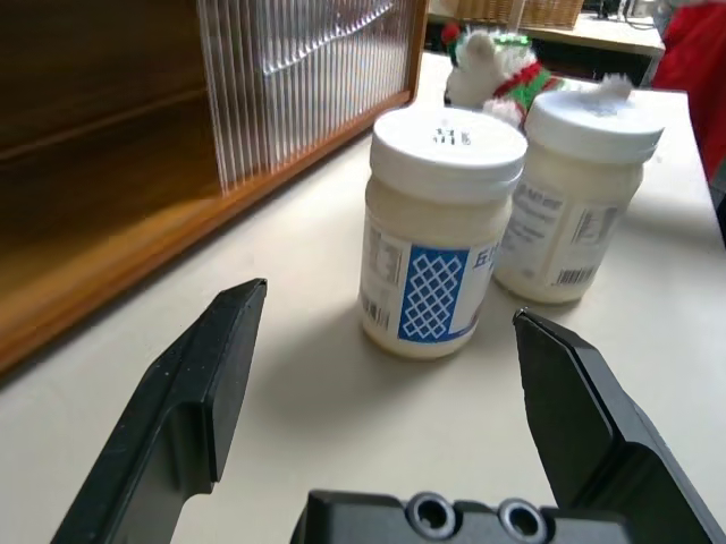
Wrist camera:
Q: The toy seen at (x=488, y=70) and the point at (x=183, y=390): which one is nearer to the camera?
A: point at (x=183, y=390)
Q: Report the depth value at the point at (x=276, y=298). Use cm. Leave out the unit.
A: 24.3
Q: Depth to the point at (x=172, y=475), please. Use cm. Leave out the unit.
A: 7.0
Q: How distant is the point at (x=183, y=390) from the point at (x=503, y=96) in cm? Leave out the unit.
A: 35.1
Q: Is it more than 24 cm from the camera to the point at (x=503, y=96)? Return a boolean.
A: True
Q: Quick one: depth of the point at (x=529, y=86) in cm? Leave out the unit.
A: 34.8
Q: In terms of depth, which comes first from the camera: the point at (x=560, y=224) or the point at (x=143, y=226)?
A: point at (x=560, y=224)
